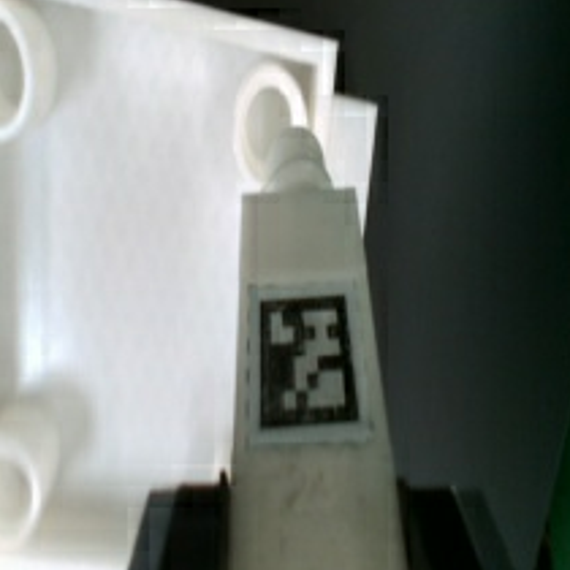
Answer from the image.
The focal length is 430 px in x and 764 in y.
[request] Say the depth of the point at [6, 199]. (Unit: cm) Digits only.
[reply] 20.4
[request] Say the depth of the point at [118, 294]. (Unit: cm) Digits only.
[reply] 21.7
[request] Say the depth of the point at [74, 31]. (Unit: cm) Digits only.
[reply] 19.5
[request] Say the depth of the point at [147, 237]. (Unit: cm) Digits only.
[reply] 21.3
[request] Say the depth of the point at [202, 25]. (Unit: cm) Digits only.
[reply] 19.0
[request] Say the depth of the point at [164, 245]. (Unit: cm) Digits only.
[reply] 21.5
